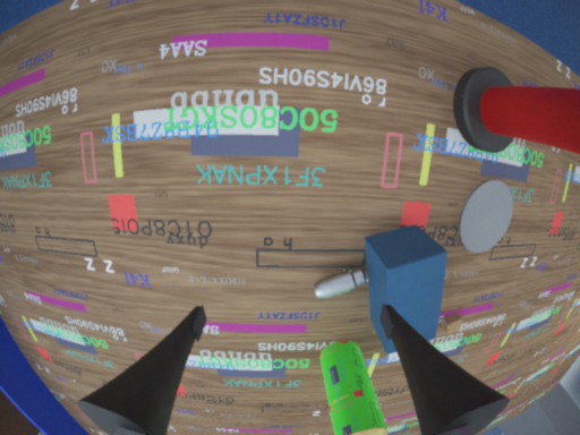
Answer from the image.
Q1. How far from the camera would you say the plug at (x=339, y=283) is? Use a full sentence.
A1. The depth of the plug at (x=339, y=283) is 255 mm.

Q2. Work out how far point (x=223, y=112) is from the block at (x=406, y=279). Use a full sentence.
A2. The block at (x=406, y=279) lies at a distance from point (x=223, y=112) of about 207 mm.

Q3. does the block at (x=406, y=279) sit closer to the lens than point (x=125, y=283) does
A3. Yes.

